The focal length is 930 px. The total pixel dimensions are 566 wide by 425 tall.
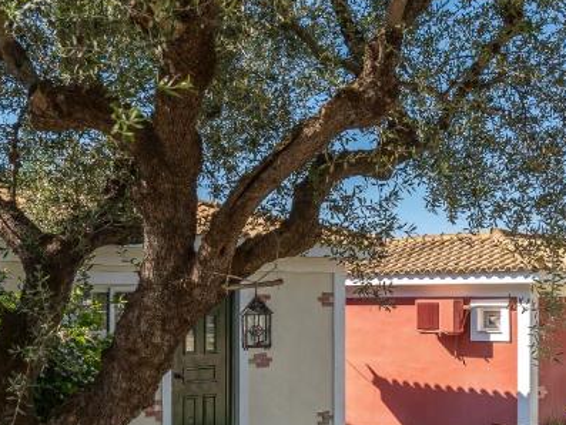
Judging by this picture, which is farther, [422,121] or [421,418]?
[421,418]

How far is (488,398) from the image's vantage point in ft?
51.5

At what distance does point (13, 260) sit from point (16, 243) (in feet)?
13.2

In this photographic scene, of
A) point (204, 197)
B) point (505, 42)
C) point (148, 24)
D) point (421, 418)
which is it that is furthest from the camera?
point (421, 418)

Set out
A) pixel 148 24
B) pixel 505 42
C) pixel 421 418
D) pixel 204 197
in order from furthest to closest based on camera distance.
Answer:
pixel 421 418 > pixel 204 197 > pixel 505 42 > pixel 148 24

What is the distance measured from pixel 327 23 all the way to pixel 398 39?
0.99m

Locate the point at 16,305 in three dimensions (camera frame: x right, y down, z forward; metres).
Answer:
(-1.89, 0.67, 6.69)

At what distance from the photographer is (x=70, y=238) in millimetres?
6356

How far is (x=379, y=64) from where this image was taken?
18.8 ft

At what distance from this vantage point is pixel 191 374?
1252 cm

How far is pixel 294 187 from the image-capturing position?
7424mm

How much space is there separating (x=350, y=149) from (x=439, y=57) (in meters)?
0.91

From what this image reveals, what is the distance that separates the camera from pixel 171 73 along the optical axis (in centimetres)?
557

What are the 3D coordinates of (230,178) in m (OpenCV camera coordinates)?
(-0.41, -0.26, 7.46)

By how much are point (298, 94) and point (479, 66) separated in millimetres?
1474

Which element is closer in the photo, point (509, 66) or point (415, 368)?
point (509, 66)

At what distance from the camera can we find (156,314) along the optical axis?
6.01 metres

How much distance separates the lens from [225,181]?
24.6 feet

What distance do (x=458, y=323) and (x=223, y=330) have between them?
4.93m

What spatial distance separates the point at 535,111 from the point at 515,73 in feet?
1.88

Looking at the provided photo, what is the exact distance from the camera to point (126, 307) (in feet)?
20.5

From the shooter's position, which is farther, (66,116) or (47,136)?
(47,136)

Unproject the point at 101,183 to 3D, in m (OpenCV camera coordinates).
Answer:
(-1.32, -0.21, 6.93)
